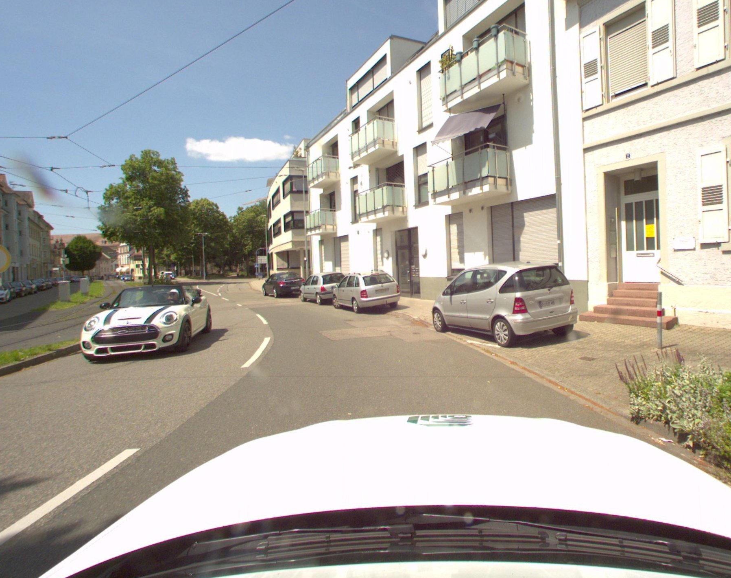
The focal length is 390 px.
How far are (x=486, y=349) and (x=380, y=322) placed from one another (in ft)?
16.1

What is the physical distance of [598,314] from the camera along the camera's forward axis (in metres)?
8.63

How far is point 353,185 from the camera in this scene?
22.8 metres

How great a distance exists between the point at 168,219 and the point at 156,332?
51.8 meters

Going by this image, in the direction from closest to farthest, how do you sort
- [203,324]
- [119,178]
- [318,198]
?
[203,324] < [318,198] < [119,178]

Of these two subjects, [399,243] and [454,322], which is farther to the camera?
[399,243]

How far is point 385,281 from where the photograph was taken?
1420 centimetres

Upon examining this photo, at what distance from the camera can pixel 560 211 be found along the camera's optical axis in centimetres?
994

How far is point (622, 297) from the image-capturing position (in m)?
8.60

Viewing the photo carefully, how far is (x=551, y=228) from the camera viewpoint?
34.3ft

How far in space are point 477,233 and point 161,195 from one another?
175 feet

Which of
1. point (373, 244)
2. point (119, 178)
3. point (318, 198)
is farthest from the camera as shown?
point (119, 178)

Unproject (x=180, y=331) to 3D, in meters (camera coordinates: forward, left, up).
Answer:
(8.95, 3.68, -0.82)

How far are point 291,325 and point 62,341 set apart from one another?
524 centimetres

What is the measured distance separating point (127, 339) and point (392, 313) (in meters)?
7.53

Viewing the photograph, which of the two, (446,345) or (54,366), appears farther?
(54,366)

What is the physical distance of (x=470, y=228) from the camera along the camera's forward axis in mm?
13409

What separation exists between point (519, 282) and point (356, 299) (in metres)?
6.91

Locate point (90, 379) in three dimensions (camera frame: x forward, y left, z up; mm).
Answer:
(7167, 4214, -1364)

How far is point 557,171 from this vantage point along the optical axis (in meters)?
9.82

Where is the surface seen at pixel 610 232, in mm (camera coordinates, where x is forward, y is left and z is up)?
(8971, -6171, 1394)

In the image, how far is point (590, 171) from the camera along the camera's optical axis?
9.08 m

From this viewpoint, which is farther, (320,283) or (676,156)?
(320,283)
